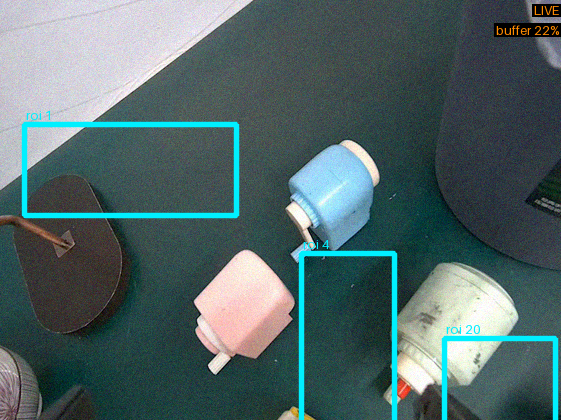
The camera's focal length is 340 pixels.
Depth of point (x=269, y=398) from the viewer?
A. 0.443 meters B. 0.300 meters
B

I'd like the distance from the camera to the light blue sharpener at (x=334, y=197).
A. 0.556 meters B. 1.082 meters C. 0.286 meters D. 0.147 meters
C

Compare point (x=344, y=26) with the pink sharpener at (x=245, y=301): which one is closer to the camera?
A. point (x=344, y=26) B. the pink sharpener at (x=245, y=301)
B

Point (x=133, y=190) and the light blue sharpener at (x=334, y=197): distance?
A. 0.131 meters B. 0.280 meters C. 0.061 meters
B

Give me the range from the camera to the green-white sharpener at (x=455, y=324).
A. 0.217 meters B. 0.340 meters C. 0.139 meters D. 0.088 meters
A

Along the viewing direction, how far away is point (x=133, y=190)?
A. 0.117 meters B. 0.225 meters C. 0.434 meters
C

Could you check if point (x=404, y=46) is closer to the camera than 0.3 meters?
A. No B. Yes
A

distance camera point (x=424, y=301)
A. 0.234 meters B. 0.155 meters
A

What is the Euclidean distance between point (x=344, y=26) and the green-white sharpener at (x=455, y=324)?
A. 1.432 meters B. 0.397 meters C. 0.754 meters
B

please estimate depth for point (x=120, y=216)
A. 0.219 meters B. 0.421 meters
B

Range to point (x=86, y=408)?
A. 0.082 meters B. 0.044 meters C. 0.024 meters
A

